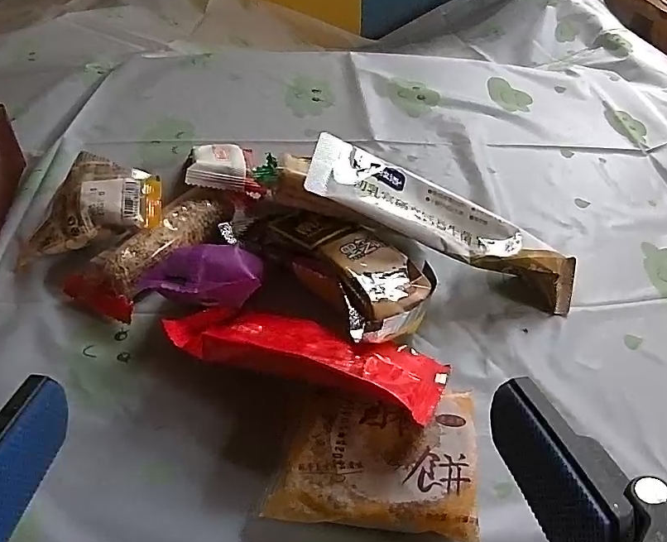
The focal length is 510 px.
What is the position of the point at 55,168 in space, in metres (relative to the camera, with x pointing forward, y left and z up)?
(0.336, 0.208, 0.075)

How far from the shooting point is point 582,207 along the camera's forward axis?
1.118 feet

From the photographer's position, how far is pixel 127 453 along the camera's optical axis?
0.656ft

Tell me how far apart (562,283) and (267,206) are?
17.9cm

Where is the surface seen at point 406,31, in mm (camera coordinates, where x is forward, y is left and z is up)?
(908, -152, 462)

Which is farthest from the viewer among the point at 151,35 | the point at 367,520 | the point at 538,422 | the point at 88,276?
the point at 151,35

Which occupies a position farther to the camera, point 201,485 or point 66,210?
point 66,210

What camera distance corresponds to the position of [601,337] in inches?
10.28

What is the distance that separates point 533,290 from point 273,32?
31.08 inches

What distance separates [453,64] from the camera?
48.8cm

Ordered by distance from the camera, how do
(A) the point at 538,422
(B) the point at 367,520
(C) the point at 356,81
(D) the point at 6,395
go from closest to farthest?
(A) the point at 538,422 → (B) the point at 367,520 → (D) the point at 6,395 → (C) the point at 356,81

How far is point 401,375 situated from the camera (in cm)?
20.8

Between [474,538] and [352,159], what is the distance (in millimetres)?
191

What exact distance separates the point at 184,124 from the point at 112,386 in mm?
241

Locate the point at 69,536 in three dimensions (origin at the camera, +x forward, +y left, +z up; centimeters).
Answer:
(16.9, 10.4, -11.3)

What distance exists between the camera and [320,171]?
0.25m

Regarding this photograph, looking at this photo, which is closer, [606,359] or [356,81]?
[606,359]

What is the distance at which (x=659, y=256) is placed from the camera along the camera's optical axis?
308 millimetres

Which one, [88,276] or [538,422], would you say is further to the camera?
[88,276]

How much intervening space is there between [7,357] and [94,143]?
0.21m

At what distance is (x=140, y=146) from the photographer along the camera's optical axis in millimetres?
363

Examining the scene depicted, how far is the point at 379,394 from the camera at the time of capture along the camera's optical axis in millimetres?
192

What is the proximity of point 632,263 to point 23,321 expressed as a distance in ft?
1.24
